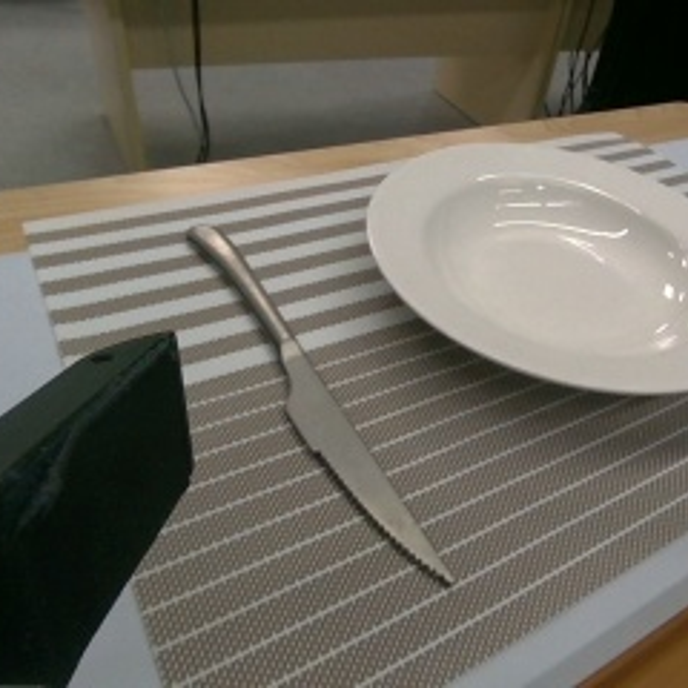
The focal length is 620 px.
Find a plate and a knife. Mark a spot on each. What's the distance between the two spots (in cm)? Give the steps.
Plate: at (571, 265), depth ≈ 36.0 cm
Knife: at (313, 391), depth ≈ 26.6 cm
Difference across the image ≈ 14.8 cm
Depth difference = 36.0 - 26.6 = 9.4 cm
Total distance = sqrt(difference across the image^2 + depth difference^2) = sqrt(14.8^2 + 9.4^2) = 17.5 cm
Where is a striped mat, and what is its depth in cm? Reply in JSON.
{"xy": [508, 503], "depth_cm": 24.2}
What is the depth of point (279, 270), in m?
0.326
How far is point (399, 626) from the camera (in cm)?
20.2
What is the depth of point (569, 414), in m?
0.282
